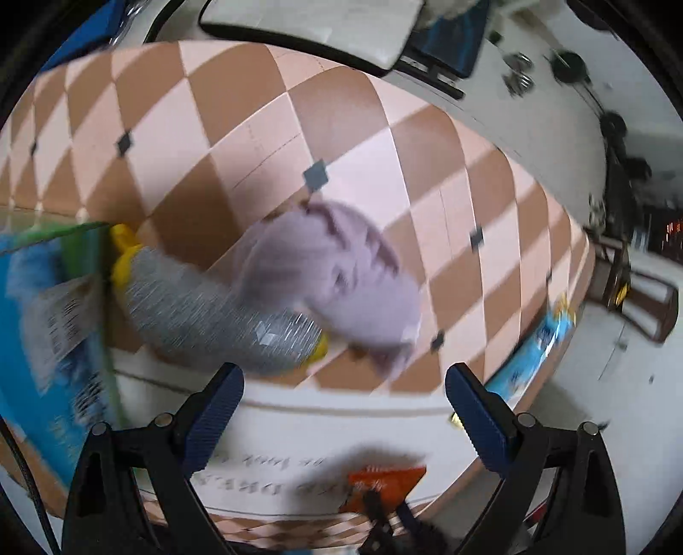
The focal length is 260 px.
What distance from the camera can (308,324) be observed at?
0.368 feet

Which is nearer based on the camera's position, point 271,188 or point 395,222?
point 271,188

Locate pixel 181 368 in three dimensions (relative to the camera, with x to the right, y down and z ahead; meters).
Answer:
(-0.101, 0.049, 0.135)

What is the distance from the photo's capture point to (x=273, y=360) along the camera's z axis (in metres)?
0.11

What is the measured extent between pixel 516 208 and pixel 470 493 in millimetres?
496

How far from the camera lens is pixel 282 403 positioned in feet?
0.53

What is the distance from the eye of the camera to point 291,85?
0.319 feet

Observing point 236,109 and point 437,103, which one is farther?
point 437,103

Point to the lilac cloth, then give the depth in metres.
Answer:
(342, 278), 0.104 metres

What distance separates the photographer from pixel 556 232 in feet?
0.57

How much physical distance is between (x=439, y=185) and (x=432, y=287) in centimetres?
6.3

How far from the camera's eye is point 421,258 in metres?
0.15

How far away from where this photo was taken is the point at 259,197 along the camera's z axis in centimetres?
11.5

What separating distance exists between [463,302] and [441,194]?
0.252 feet

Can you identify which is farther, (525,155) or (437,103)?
(525,155)

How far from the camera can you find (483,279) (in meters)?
0.17

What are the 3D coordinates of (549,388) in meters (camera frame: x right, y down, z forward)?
(0.306, 0.148, 0.280)

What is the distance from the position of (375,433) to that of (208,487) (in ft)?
0.59
